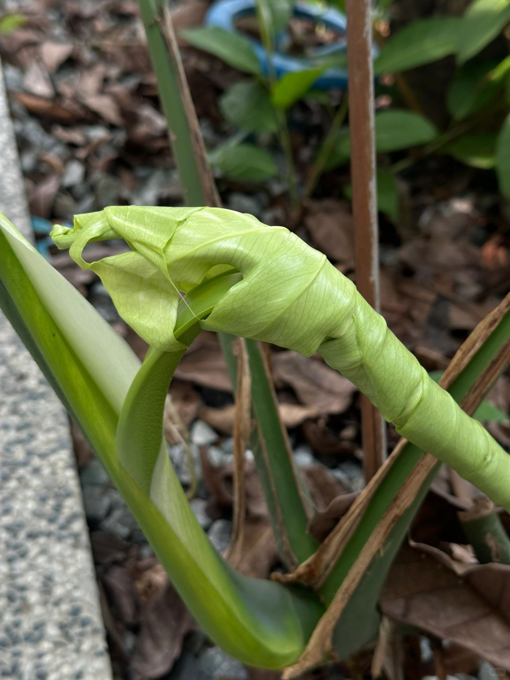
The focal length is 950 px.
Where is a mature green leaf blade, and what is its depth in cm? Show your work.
Location: (386, 136)
Edges: (330, 154), (430, 122)
Span in pixels = √((430 − 330)² + (154 − 122)²) = 105 px
Physical span ≈ 10.0 cm
Distance from the camera = focal length × physical span / span in pixels = 950 × 10.0 / 105 = 90.5 cm
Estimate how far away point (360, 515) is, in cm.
53.4
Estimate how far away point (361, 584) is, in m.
0.539
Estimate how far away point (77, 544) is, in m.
0.625
